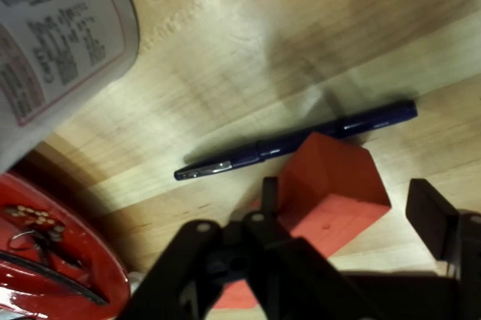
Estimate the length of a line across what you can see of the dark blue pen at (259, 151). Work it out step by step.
True size ≈ 14.0 cm
Endpoints: (174, 175), (415, 107)
Size in the image = sqrt((415 - 174)^2 + (175 - 107)^2) = 250 px
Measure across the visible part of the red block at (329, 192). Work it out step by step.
True size ≈ 4.7 cm
Endpoints: (296, 151), (360, 231)
Size in the image = sqrt((360 - 296)^2 + (231 - 151)^2) = 102 px
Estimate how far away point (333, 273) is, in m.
0.086
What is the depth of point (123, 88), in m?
0.178
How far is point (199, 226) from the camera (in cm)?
11.1
